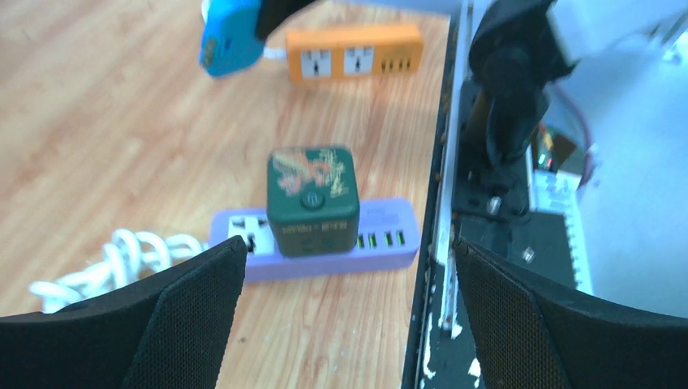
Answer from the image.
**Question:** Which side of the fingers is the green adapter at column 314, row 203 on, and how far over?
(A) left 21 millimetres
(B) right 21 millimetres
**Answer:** (A)

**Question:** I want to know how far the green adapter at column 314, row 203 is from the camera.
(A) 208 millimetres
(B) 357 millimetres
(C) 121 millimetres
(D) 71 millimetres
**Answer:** (A)

